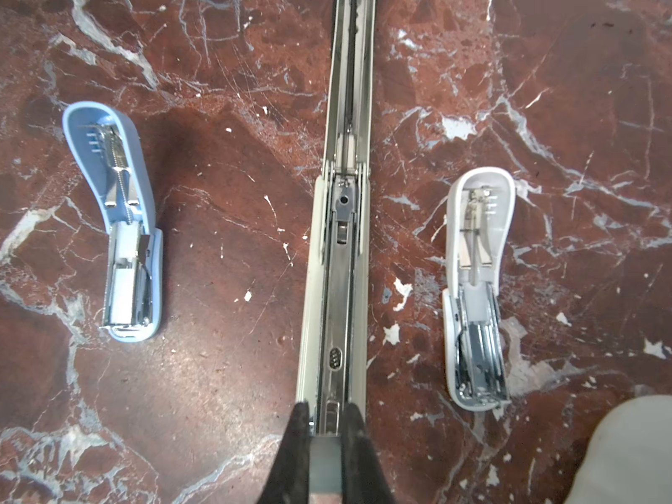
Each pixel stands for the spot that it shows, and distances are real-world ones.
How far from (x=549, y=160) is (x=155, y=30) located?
265 mm

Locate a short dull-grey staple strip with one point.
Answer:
[325, 458]

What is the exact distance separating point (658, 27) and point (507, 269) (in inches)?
7.33

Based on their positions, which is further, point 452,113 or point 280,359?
point 452,113

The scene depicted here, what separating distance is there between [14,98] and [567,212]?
351 mm

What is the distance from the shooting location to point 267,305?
159 mm

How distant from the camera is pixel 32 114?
0.172 meters

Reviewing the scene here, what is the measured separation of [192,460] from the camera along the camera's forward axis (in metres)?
0.144

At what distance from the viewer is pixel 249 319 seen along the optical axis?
15.7 centimetres

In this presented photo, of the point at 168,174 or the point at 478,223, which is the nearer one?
the point at 478,223

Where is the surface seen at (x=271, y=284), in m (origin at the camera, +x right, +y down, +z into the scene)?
(-0.037, 0.017, 0.161)

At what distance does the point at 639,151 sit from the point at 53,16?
1.269 ft

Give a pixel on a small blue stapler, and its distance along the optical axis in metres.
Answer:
[121,227], 0.146 metres

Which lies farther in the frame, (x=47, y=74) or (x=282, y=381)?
(x=47, y=74)

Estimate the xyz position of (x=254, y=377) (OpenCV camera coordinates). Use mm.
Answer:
(-45, 64, 152)

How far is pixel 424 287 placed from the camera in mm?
164

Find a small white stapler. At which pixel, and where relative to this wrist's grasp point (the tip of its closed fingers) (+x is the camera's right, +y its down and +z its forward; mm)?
[478,296], offset (78, -30, 54)

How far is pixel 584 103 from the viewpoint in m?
0.187

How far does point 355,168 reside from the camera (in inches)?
5.81

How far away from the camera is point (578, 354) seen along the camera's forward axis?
0.161m
